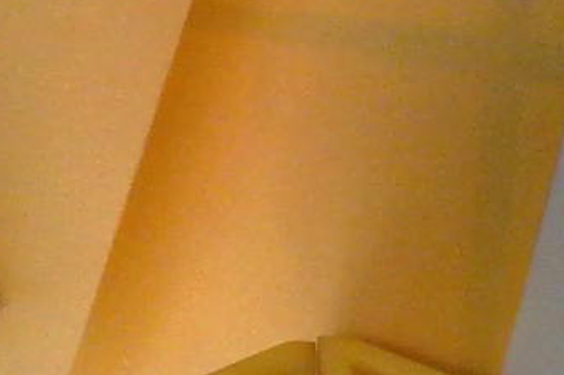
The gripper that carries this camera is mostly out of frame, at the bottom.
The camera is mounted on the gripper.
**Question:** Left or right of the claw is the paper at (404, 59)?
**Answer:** right

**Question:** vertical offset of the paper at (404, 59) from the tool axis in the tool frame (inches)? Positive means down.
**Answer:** -1.8

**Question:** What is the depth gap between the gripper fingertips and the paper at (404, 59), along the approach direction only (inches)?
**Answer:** 0.2

